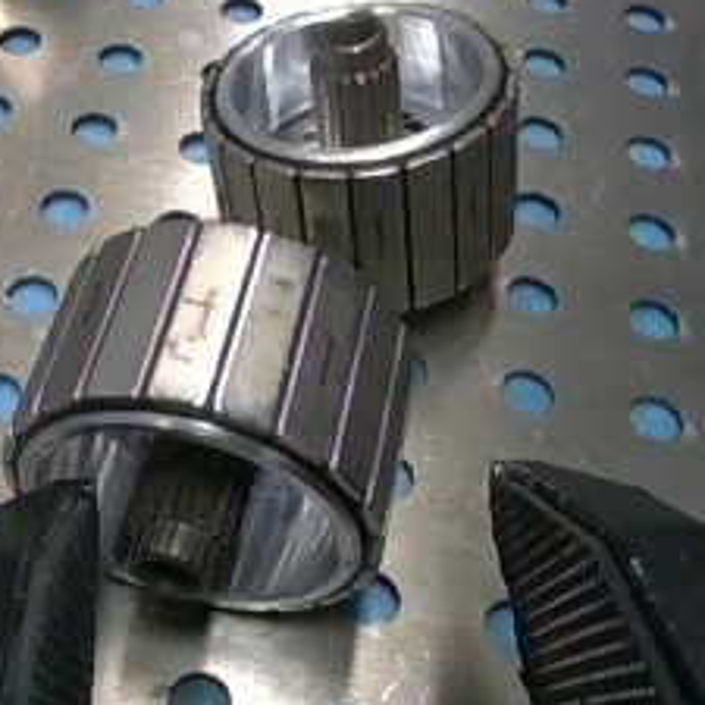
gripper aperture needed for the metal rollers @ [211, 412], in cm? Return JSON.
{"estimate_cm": 3.5}

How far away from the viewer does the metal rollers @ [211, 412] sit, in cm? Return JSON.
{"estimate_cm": 10.3}

